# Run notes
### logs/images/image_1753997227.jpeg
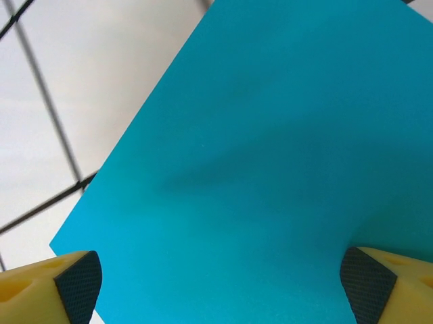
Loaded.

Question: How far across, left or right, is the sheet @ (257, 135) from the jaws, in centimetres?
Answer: 1.3 cm right

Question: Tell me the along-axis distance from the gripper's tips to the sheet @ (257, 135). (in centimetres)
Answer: 2.5 cm

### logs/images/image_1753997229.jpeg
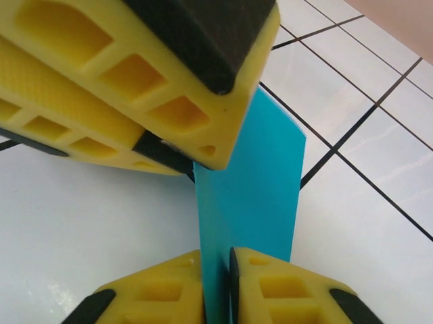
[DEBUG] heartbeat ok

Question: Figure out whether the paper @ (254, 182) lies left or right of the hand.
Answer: right

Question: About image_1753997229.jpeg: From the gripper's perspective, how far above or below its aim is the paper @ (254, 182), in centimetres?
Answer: 0.4 cm up

